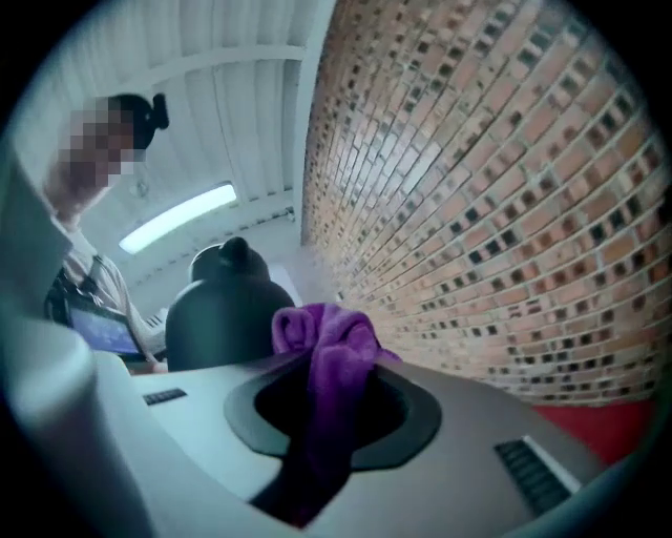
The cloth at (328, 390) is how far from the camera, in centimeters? Approximately 7.6 cm.
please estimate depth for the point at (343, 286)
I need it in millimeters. Estimated at 1662 mm.
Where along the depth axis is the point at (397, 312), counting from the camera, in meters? I'd estimate 1.003 m.
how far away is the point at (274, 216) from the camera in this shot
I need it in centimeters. The camera is 231.3 cm from the point at (274, 216).
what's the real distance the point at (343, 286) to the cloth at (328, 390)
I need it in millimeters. The distance is about 1596 mm.
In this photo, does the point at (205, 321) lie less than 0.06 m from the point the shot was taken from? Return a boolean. false
